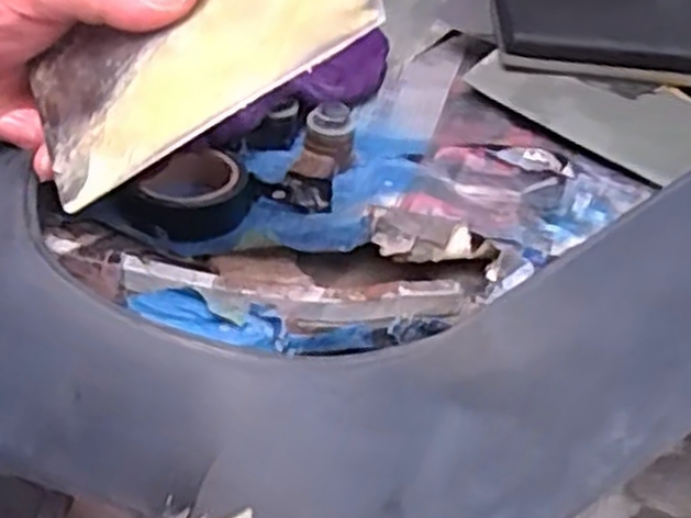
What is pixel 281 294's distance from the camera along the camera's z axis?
0.30 metres

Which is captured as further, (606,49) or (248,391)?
(606,49)

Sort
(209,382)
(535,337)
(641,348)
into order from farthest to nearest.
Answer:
(641,348) → (535,337) → (209,382)

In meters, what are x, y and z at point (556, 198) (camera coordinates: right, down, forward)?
(0.086, -0.026, 0.384)

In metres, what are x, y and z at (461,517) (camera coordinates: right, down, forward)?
(0.034, 0.080, 0.279)

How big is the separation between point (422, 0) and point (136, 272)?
29.7 centimetres

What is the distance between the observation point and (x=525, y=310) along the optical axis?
302 mm

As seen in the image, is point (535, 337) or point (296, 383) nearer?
point (296, 383)

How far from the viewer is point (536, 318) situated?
0.30 meters

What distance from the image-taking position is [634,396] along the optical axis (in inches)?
13.10

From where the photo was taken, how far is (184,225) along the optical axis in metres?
0.34

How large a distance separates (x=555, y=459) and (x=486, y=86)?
8.14 inches

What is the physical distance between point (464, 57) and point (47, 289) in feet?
0.97

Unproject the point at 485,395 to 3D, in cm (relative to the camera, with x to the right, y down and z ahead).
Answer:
(4.3, 4.4, 29.0)

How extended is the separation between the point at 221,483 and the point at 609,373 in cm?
14.8

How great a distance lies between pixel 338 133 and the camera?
389 mm

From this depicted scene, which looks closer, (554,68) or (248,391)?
(248,391)

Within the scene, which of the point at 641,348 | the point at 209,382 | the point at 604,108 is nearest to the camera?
the point at 209,382

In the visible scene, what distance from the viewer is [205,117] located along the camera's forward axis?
0.23 m

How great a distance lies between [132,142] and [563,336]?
16.4cm

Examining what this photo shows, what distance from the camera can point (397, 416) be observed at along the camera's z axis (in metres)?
0.27

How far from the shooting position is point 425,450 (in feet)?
0.90

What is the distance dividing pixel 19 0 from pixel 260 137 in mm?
169
